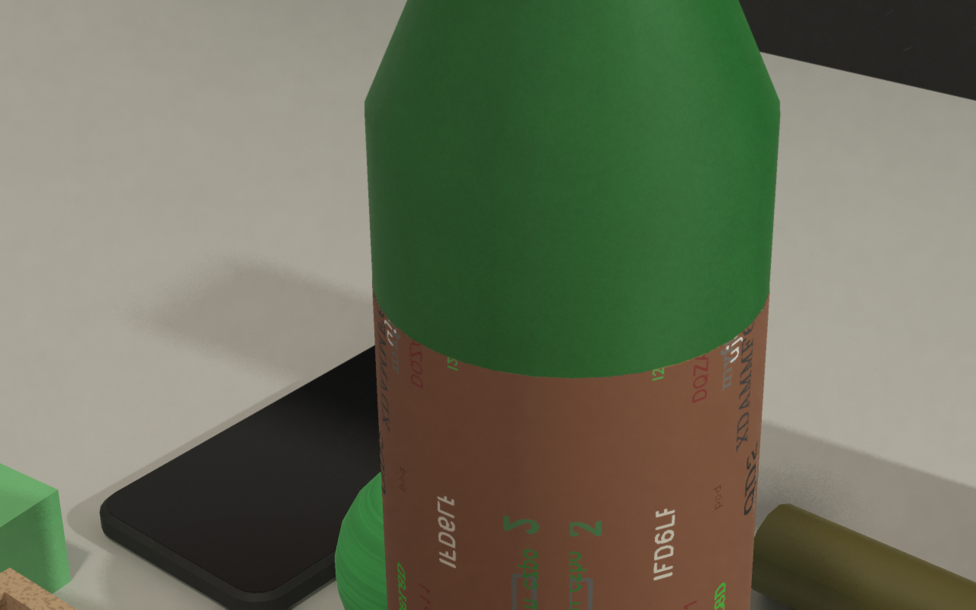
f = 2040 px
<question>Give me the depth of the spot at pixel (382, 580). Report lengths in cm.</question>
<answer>48.9</answer>
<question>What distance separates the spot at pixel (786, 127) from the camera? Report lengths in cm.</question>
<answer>80.3</answer>
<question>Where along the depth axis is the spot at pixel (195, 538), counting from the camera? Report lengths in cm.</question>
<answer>55.7</answer>
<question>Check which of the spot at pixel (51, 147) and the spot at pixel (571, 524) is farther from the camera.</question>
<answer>spot at pixel (51, 147)</answer>
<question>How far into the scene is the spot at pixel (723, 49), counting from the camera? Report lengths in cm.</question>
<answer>35.0</answer>
